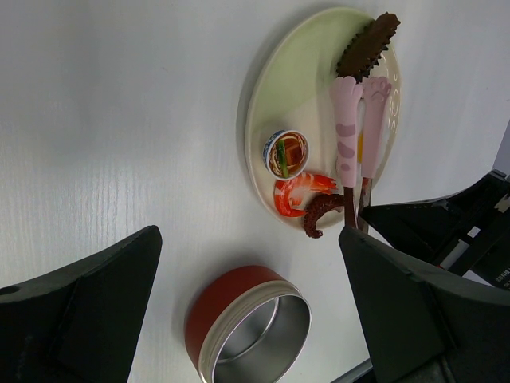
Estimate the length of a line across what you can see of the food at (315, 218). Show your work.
True size ~ 4.8 cm
Endpoints: (306, 232), (333, 193)
Size in the image = sqrt((333 - 306)**2 + (232 - 193)**2) = 47 px
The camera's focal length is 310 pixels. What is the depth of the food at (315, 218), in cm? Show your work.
Distance = focal length * true size / size in the image = 310 * 4.8 / 47 = 31.7 cm
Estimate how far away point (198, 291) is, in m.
0.279
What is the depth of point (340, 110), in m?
0.280
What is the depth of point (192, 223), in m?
0.253
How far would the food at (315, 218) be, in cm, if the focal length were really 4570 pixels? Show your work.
Distance = focal length * true size / size in the image = 4570 * 4.8 / 47 = 466.7 cm
